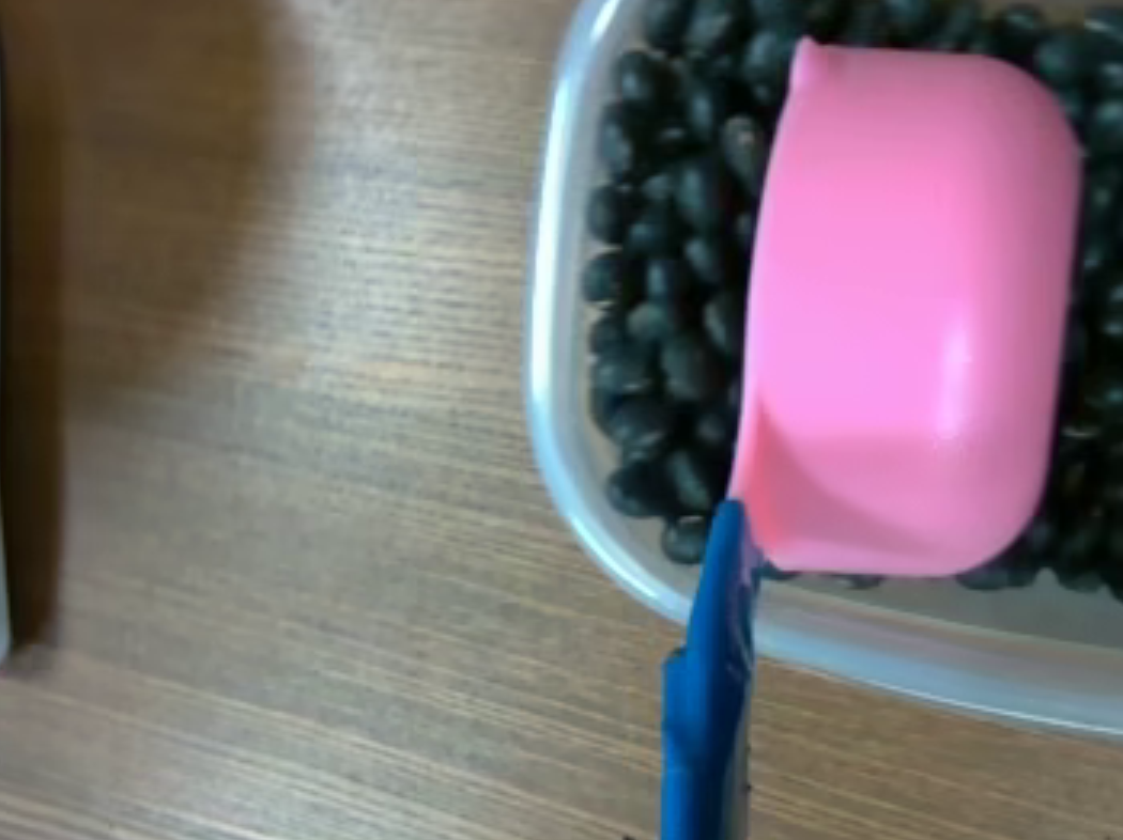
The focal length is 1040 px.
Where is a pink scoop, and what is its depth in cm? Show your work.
Pixel: (922, 197)
Opposite edges: (883, 571), (932, 54)
Span in the image = sqrt((932 - 883)**2 + (571 - 54)**2) = 519 px
Physical span ~ 6.6 cm
Distance = focal length * physical span / span in the image = 1040 * 6.6 / 519 = 13.2 cm
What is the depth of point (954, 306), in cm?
12.6
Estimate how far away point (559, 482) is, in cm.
16.0
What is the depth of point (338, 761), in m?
0.265
